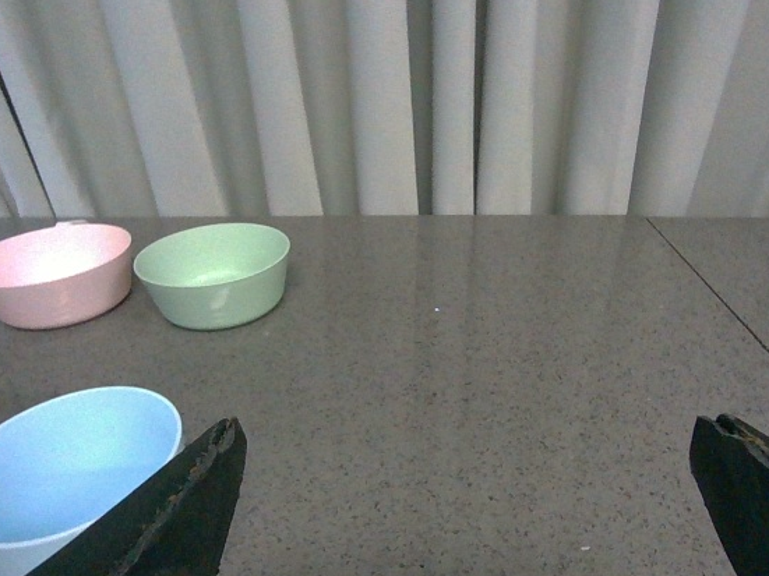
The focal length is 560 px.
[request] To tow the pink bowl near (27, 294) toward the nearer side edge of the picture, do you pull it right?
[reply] no
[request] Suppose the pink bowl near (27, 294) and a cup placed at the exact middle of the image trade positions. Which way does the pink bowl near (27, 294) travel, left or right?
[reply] right
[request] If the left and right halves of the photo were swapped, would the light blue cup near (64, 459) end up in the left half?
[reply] no
